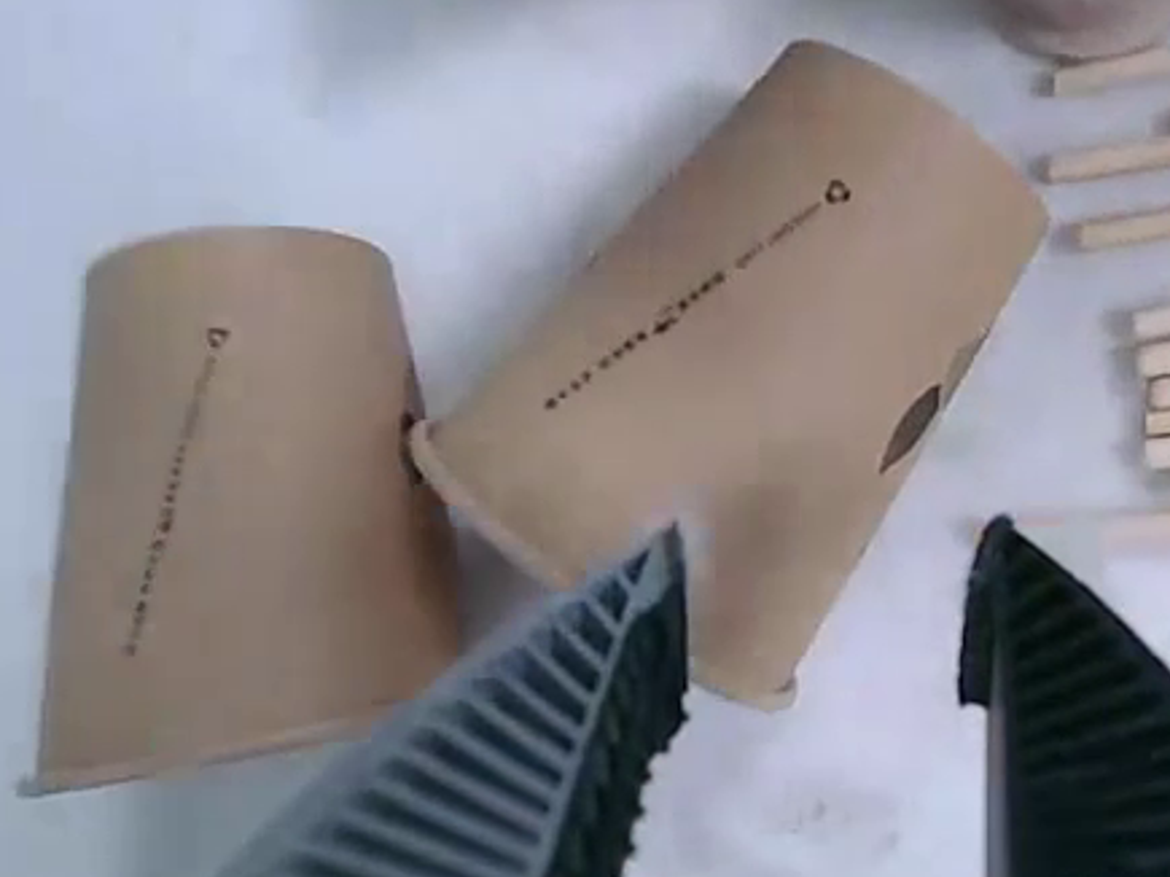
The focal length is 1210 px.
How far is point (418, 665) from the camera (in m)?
0.192
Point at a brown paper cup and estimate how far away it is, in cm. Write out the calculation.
Location: (749, 367)
Edges: (602, 253), (915, 453)
Size in the image = √((915 − 602)² + (453 − 253)²) = 371 px
Real size ≈ 5.4 cm
Depth = focal length × real size ÷ size in the image = 1210 × 5.4 ÷ 371 = 17.6 cm
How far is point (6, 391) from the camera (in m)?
0.272
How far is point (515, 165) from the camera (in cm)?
24.5
